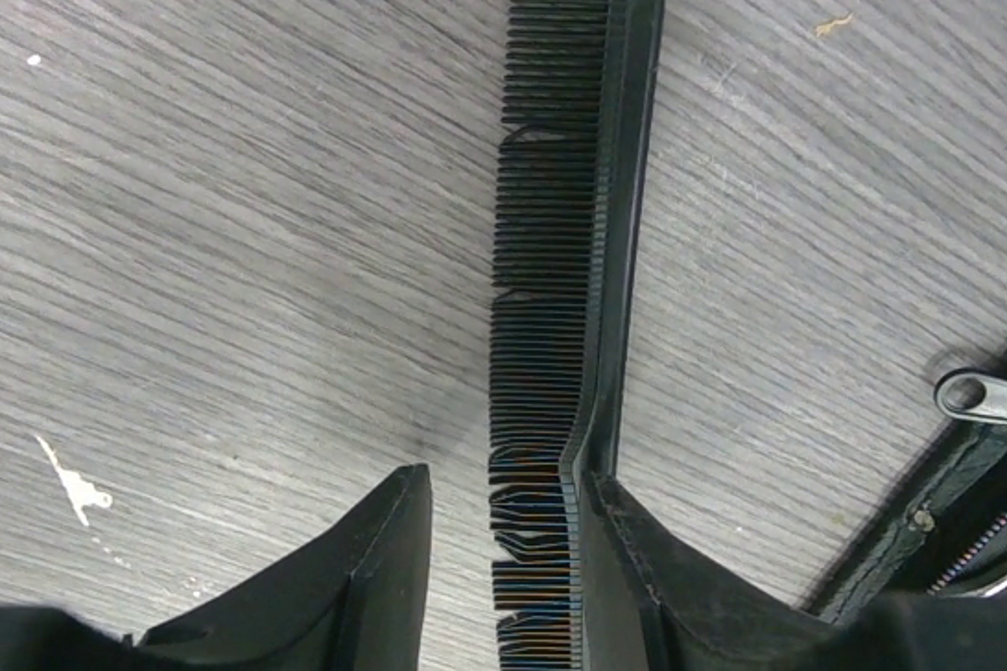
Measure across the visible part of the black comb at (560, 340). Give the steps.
Actual size ≈ 2.3 cm
Edge pixels: (492, 335), (626, 345)
Size in the image = √((626 - 492)² + (345 - 335)²) = 134 px
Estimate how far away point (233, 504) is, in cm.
16.0
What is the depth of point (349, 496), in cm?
16.0
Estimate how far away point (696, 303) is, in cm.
13.7
